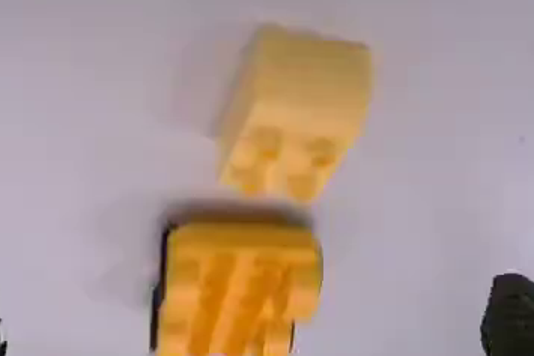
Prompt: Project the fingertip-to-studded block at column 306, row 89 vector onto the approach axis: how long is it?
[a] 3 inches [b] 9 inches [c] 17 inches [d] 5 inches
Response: a

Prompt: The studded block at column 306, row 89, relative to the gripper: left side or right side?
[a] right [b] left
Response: a

